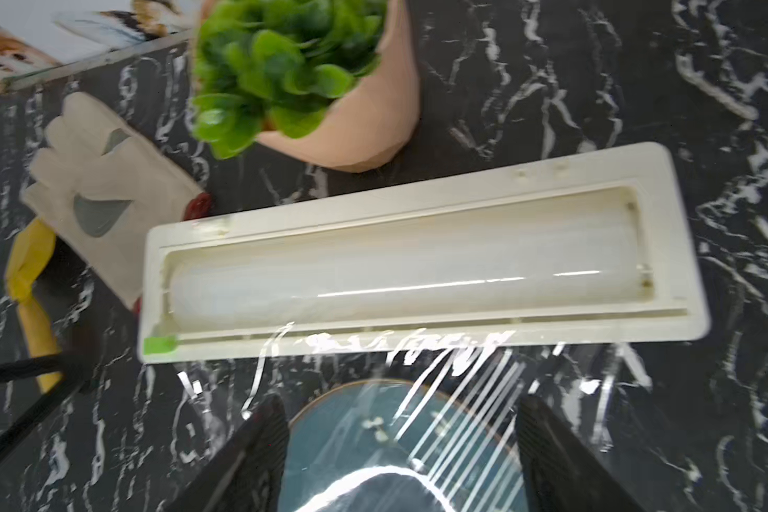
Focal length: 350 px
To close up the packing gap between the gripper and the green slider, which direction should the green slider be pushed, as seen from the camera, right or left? Right.
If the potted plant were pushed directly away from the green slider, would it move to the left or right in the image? Right.
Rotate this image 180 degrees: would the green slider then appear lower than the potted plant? No.
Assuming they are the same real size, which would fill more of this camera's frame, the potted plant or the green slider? The potted plant.
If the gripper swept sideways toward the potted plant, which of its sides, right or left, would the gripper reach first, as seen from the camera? Right.
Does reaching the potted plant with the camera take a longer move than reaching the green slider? No.
